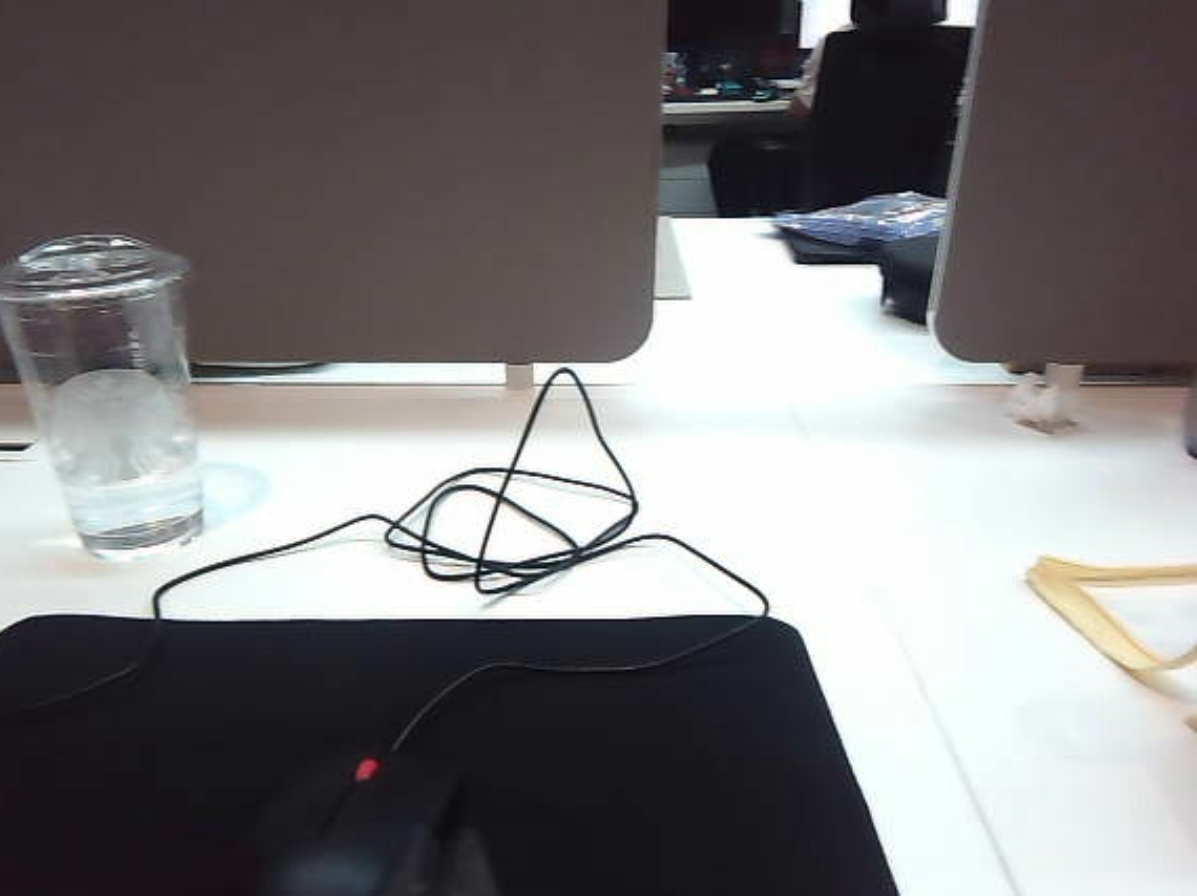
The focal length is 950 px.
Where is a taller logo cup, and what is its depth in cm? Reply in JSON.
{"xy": [101, 401], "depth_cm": 45.8}
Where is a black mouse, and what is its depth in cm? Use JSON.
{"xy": [318, 892], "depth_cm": 26.5}
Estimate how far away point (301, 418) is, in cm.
68.1
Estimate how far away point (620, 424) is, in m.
0.657
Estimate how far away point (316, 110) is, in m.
0.642
